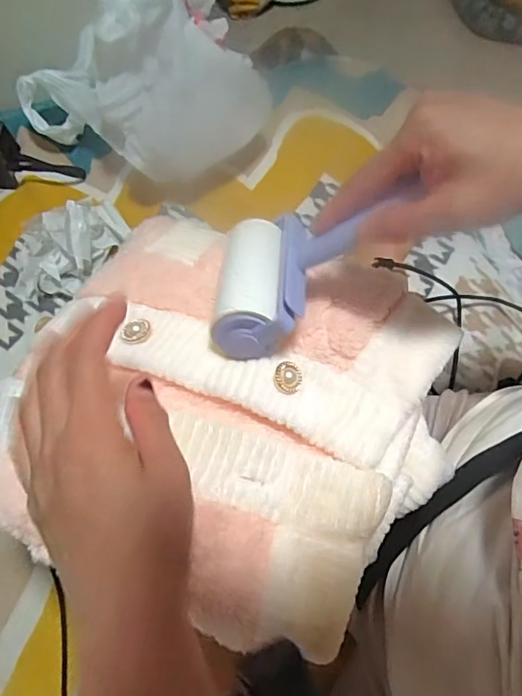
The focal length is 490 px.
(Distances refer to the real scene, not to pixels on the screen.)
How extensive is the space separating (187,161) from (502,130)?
1.509 ft

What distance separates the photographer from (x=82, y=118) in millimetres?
664

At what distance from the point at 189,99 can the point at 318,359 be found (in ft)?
1.393

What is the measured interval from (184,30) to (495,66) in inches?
51.22

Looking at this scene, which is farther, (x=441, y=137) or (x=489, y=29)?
(x=489, y=29)

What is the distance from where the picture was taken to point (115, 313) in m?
0.260

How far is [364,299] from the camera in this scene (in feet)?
1.156

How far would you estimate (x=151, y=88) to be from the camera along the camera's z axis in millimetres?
595

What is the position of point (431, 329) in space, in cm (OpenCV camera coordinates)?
(12.8, -1.3, 35.9)

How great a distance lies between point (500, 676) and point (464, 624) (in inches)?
1.23

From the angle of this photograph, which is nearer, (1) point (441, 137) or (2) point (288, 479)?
(1) point (441, 137)

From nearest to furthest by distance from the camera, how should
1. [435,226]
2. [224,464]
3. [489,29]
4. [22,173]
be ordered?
[435,226] < [224,464] < [22,173] < [489,29]

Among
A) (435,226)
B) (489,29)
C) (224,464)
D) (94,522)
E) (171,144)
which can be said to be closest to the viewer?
(94,522)

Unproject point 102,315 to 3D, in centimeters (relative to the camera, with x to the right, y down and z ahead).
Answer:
(-8.1, -1.6, 25.6)

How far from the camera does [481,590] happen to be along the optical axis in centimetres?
28.4

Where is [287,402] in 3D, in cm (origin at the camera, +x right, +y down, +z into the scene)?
(1.8, 3.7, 32.0)

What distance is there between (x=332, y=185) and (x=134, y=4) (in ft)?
0.978

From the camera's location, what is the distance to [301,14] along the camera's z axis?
1577 millimetres

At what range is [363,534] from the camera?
290 millimetres

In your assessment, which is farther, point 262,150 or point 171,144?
point 262,150

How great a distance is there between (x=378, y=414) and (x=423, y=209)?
0.133 meters

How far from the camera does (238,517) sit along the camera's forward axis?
289mm

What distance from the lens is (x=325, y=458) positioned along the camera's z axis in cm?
31.4
